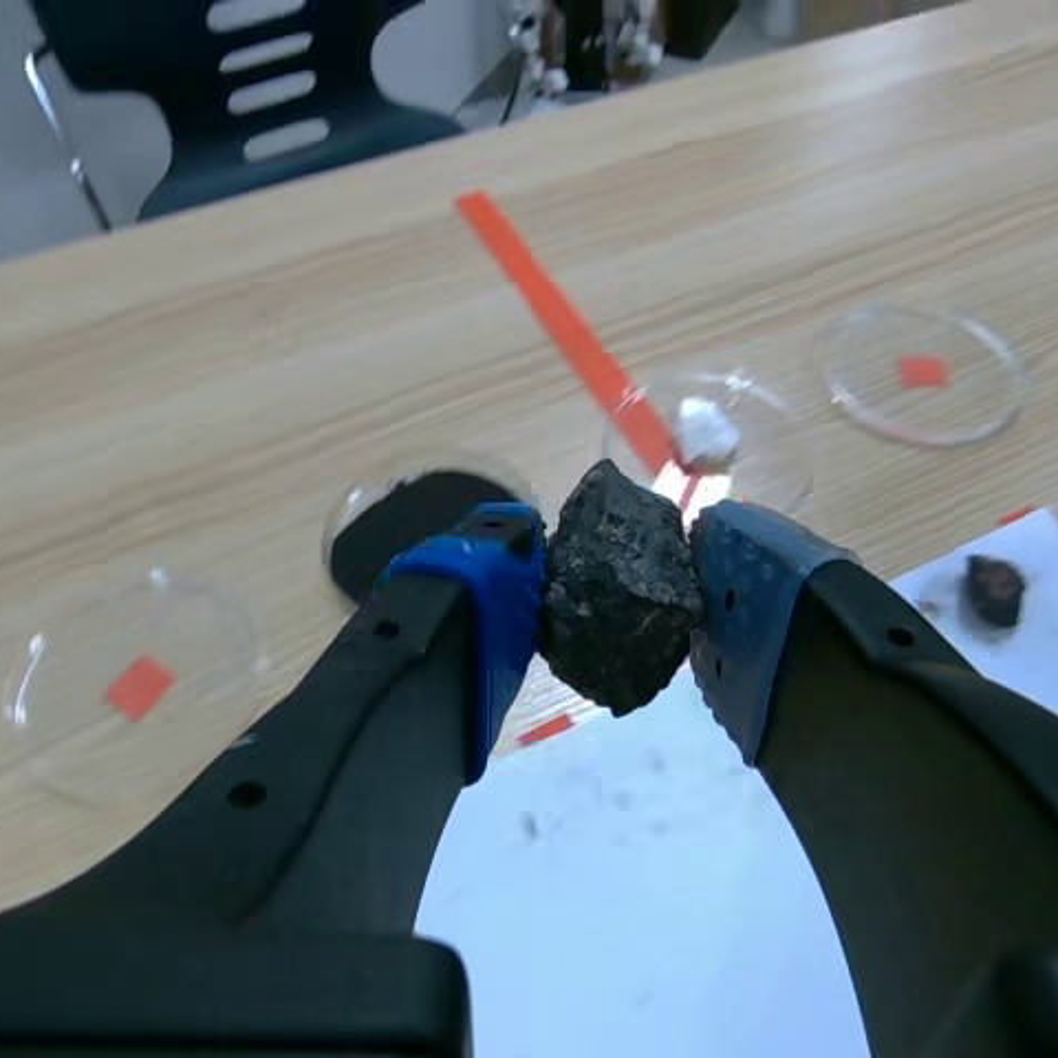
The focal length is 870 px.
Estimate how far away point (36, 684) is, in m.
0.322
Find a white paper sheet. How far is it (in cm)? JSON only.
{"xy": [708, 929], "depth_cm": 26.7}
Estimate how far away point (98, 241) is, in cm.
48.6
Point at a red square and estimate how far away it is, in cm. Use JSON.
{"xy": [137, 691], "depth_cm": 31.9}
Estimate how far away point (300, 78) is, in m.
1.052
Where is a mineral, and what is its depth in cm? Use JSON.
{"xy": [618, 640], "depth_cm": 12.5}
